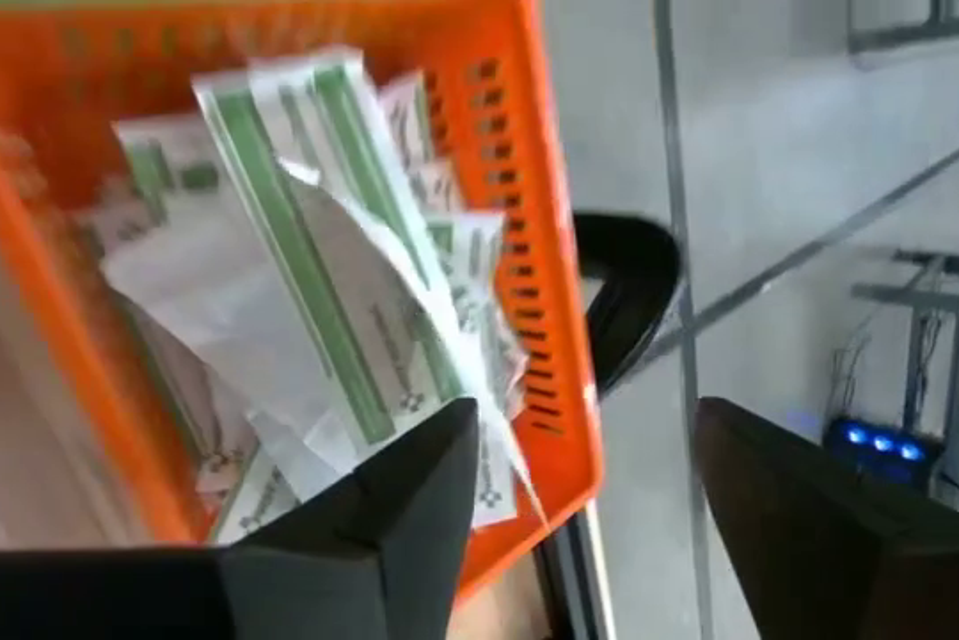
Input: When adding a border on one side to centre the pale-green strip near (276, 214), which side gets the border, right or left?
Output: left
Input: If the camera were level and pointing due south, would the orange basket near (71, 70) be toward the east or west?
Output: east
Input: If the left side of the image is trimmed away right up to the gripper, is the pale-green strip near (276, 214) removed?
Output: yes
